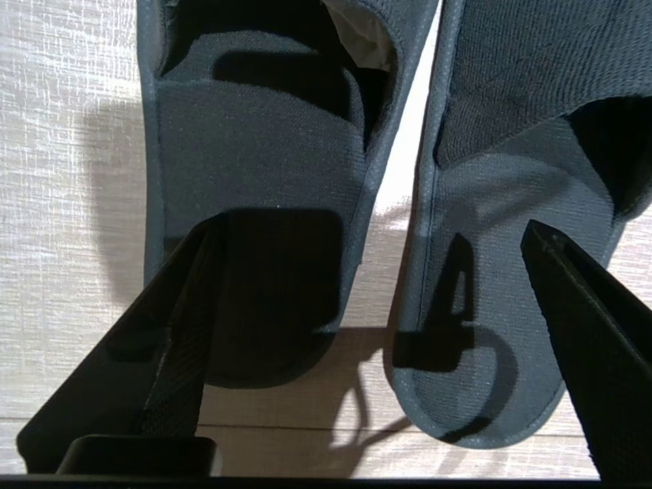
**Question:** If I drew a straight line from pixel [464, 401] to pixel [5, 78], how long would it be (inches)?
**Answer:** 8.5 inches

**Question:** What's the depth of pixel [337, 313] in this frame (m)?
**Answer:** 0.181 meters

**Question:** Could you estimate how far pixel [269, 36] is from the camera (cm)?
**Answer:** 15.3 centimeters

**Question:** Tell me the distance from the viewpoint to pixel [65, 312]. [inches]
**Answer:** 7.0 inches

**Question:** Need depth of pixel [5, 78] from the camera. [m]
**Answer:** 0.156 meters

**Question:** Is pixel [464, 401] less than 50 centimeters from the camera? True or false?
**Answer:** true

